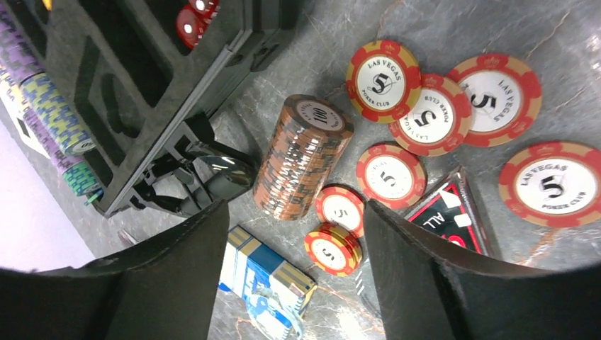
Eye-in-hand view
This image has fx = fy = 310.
For the fingers to line up with the black case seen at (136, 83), the hand should shift 3.9 in to the left.
The along-axis distance from the fingertips to the black case works out to 3.2 in.
